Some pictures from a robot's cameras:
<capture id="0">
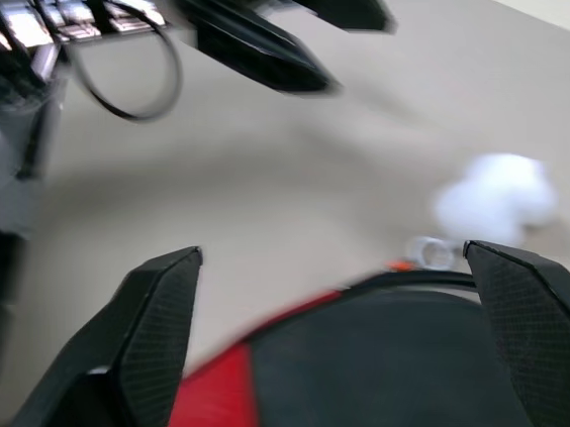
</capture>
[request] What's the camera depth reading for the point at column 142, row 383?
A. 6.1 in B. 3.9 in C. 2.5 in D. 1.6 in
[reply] C.
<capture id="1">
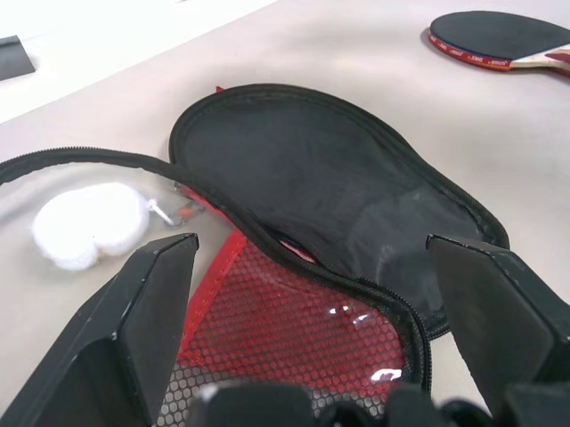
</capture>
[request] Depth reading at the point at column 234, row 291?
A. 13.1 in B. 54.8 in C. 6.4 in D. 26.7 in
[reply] C.
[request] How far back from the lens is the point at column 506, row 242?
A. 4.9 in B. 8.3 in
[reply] B.
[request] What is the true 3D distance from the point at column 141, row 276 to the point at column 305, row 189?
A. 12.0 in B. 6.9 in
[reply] B.
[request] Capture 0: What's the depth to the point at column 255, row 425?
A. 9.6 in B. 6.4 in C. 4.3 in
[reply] B.
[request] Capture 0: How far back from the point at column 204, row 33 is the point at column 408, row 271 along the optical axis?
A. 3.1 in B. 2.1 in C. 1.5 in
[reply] C.
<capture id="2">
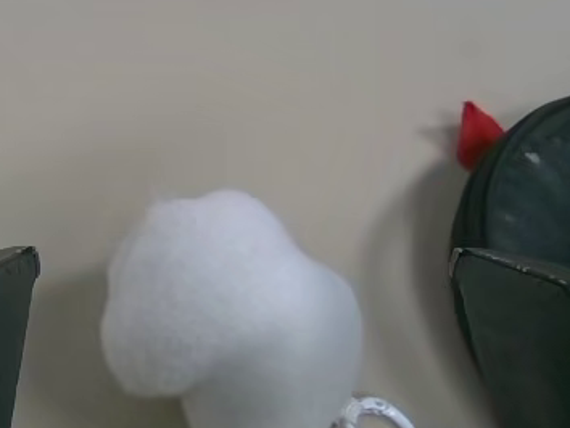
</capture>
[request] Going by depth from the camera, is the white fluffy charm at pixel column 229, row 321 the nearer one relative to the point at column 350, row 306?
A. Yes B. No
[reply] A.
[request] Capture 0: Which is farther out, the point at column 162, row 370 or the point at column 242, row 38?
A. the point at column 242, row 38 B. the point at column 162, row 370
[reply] A.
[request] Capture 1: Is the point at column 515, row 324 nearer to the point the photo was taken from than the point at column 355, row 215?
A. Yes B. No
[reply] A.
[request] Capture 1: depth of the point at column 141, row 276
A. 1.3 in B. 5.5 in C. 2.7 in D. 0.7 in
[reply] C.
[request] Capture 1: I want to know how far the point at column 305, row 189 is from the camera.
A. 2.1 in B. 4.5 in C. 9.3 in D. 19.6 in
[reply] C.
